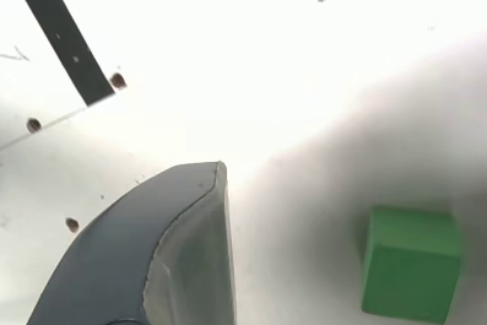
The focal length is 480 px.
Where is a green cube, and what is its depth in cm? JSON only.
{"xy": [414, 247], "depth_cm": 21.3}
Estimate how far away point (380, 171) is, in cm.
24.0
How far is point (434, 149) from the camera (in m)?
0.228
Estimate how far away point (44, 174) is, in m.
0.297
